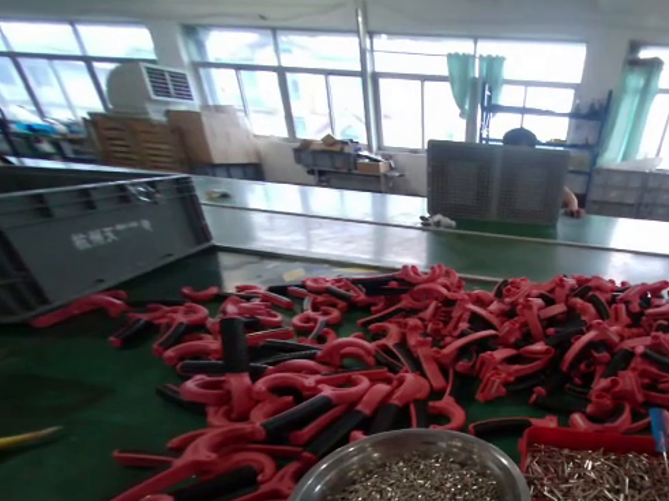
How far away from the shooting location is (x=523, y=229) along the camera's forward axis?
1.913 meters

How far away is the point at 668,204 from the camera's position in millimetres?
4271

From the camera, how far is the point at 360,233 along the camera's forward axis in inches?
320.94

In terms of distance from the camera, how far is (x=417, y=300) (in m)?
0.749

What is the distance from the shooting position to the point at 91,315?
35.08 inches

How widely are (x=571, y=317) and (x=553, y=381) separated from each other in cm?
18.4

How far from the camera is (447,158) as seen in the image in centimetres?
187.3

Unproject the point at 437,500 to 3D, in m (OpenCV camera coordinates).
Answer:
(0.072, 0.279, 0.313)

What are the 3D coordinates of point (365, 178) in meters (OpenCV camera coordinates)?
(0.518, -1.370, 7.069)

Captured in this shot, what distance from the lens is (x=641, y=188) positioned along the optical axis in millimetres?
4392

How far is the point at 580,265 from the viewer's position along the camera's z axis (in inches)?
242.39

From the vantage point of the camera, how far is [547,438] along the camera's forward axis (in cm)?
37.1

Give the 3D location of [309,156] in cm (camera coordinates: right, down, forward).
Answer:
(-23.1, -176.4, 758.1)
